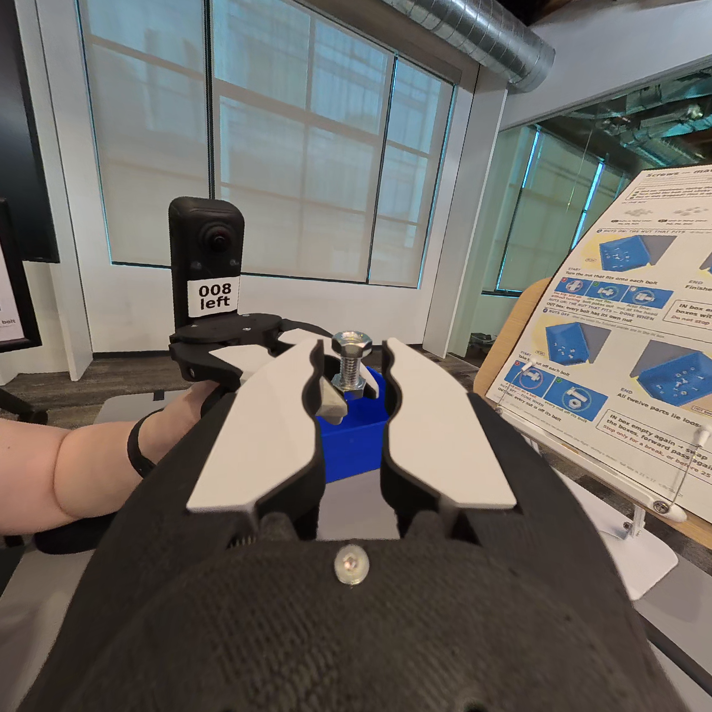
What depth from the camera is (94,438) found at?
1.065 ft

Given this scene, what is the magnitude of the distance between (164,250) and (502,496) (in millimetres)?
2974

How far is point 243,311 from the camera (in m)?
2.798

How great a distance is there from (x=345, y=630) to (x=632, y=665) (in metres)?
0.041

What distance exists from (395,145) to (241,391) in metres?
3.615

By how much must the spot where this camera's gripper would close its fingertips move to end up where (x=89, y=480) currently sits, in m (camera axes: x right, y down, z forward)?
(-0.276, 0.136, 0.165)

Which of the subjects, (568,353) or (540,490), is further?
(568,353)

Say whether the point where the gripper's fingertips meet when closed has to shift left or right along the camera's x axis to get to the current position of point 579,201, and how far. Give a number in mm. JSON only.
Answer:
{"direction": "right", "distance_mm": 3322}

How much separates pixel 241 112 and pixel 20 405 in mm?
2455

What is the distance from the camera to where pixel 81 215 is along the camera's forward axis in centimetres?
208.9

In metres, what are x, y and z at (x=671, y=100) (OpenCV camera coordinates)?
(2.958, -2.394, 2.801)

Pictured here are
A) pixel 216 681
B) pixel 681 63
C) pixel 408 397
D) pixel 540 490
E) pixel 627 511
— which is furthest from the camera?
pixel 681 63

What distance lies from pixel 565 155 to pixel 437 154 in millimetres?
2150

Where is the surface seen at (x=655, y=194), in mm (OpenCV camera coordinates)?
(429, -232, 428)

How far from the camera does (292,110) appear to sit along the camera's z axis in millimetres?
2506

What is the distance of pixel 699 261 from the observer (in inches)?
13.64

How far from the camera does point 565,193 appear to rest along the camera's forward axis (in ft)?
13.964

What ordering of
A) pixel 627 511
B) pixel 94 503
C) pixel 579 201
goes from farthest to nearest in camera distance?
pixel 579 201 → pixel 627 511 → pixel 94 503

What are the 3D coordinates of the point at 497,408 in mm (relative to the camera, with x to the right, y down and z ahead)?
(215, 80, 456)

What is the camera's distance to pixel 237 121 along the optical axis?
2369mm

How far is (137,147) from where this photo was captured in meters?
2.156

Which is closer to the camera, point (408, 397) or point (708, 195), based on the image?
point (408, 397)

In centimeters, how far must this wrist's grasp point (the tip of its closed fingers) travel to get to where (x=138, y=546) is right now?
10.6

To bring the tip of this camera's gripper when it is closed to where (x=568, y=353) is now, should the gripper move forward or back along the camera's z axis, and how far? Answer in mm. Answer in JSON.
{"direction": "forward", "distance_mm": 269}

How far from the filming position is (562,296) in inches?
17.42

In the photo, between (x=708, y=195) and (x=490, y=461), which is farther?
(x=708, y=195)

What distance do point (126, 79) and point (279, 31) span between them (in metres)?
1.182
